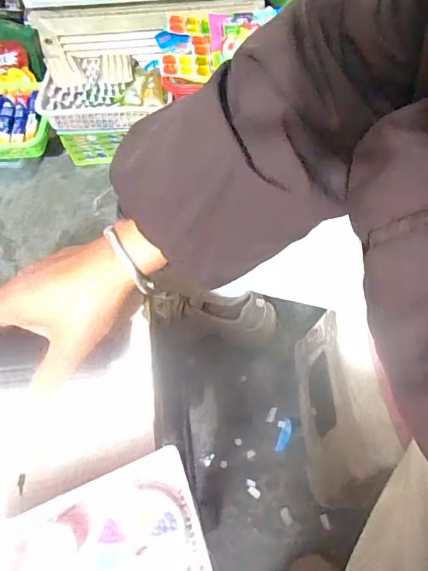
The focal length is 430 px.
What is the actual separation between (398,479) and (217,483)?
38.4 centimetres

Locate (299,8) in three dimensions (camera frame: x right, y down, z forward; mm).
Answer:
(57, -186, 253)

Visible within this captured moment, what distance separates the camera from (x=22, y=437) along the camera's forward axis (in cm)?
37.9

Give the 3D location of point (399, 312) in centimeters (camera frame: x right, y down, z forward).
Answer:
(8.9, 1.1, 19.8)

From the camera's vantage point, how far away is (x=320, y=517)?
2.373 ft

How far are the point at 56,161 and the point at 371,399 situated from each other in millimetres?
848

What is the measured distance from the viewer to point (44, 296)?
0.328m

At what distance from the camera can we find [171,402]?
0.794m

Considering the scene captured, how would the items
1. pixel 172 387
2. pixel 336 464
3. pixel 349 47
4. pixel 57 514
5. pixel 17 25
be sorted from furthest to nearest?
pixel 17 25 → pixel 172 387 → pixel 336 464 → pixel 57 514 → pixel 349 47

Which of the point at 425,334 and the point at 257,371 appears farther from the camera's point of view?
the point at 257,371

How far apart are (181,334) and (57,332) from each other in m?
0.495

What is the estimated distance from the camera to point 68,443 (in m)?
0.375

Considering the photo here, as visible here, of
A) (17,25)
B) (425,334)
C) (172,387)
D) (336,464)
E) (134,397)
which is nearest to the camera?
(425,334)

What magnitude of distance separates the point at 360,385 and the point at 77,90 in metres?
0.808

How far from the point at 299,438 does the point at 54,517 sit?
1.716 feet

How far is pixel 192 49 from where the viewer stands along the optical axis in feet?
2.801

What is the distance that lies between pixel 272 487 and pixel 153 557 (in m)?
0.480

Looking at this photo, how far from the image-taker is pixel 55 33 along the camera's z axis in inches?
35.46

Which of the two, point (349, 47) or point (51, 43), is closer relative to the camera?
point (349, 47)

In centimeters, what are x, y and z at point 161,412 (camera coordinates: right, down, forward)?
(-7.4, 19.2, 78.7)

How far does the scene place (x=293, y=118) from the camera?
0.274m

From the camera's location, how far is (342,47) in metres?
0.244

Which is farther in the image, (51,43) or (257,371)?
(51,43)
